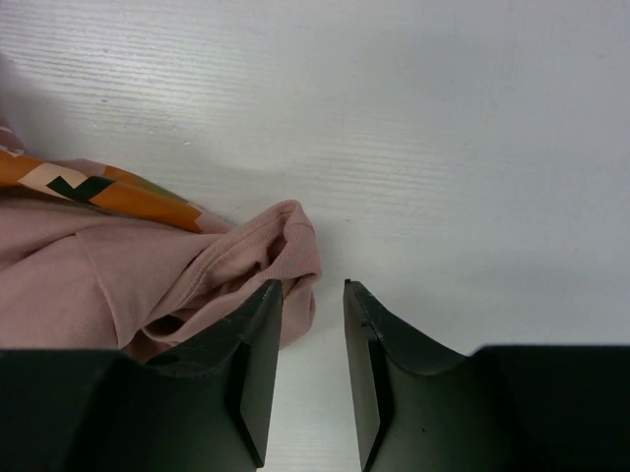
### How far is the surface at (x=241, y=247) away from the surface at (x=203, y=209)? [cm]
The 3D distance between the surface at (x=241, y=247) and the surface at (x=203, y=209) comes to 4.7 centimeters.

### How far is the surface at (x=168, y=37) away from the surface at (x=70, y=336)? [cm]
The 3D distance between the surface at (x=168, y=37) and the surface at (x=70, y=336) comes to 15.6 centimeters.

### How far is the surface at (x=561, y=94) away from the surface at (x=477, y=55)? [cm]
The 3D distance between the surface at (x=561, y=94) and the surface at (x=477, y=55) comes to 5.7 centimeters.

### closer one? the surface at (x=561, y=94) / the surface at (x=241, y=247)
Looking at the surface at (x=561, y=94) and the surface at (x=241, y=247), the camera sits closer to the surface at (x=241, y=247).

